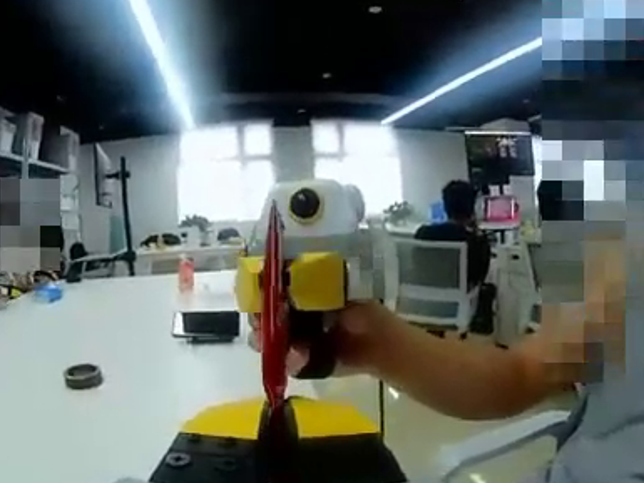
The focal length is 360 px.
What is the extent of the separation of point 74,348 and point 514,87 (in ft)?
17.335

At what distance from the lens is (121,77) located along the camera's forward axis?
3.015 metres

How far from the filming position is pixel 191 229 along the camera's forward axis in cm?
332.9

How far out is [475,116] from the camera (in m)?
5.311

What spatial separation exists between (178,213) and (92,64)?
8.843 feet

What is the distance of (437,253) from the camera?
204.9 centimetres

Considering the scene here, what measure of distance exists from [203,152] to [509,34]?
4404mm

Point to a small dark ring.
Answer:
(84, 376)

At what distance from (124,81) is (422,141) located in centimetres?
474.2

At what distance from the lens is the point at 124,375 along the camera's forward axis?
58.8cm

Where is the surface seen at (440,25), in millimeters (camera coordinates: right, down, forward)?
(1130, -1944, 2657)

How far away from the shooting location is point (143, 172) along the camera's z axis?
4827 mm

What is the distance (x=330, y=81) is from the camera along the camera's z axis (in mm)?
3975

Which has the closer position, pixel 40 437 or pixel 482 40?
pixel 40 437

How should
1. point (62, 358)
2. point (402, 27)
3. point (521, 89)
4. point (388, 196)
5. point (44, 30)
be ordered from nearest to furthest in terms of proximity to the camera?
point (62, 358) < point (44, 30) < point (402, 27) < point (521, 89) < point (388, 196)

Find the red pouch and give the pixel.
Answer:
[273,333]

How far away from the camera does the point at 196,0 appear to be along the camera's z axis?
2080mm

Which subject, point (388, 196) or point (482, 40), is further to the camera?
point (388, 196)

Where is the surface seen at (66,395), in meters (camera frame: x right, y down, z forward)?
(-0.455, 0.285, 0.469)
